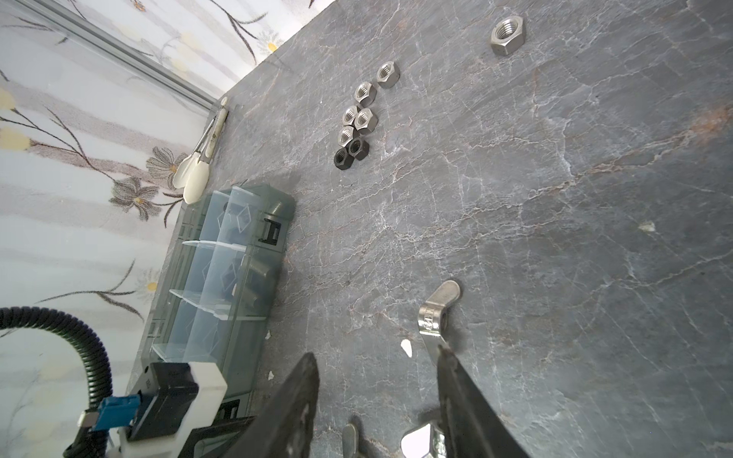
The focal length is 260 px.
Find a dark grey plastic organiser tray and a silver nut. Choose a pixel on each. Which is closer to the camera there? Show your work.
Dark grey plastic organiser tray: pixel (222, 272), depth ≈ 32.2 cm
Silver nut: pixel (507, 35), depth ≈ 21.3 cm
Depths: 21.3 < 32.2
Answer: silver nut
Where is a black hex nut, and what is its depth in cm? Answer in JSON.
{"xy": [342, 159], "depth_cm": 30.4}
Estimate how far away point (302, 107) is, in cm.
40.5
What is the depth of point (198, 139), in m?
0.738
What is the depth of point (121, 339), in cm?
59.0
